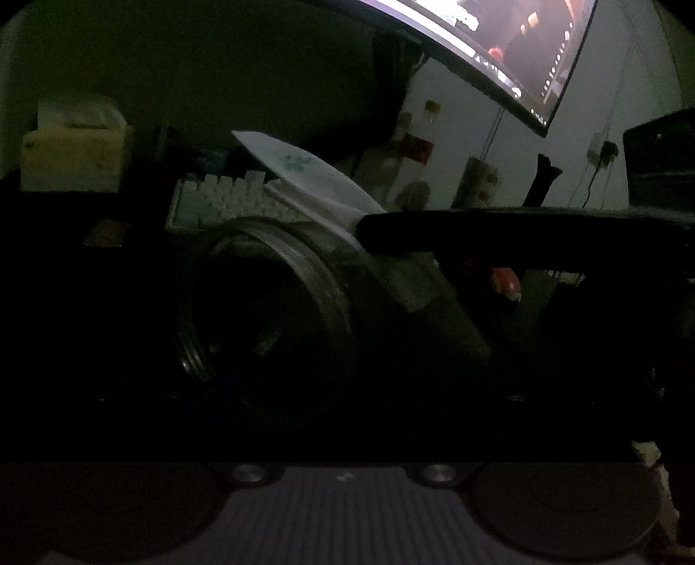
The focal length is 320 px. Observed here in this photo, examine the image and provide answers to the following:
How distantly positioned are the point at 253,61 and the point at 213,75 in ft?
0.22

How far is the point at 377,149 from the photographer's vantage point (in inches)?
23.06

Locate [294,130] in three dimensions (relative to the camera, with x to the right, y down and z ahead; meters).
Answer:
(-0.086, -0.285, 0.504)

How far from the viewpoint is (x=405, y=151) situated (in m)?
0.56

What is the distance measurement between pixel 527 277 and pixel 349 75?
0.51 m

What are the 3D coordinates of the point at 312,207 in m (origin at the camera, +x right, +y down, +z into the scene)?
(-0.015, -0.041, 0.149)

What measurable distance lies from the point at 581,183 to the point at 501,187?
486mm

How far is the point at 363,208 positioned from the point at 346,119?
1.490 feet

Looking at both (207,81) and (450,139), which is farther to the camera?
(450,139)

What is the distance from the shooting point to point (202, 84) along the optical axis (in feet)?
1.31

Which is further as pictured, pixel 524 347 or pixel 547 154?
pixel 547 154

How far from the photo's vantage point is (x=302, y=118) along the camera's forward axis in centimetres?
49.7

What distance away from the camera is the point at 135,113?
377mm

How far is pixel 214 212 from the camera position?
0.28 metres

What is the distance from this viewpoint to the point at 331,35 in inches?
16.48

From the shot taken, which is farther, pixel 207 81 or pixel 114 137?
pixel 207 81

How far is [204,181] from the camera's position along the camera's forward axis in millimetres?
326
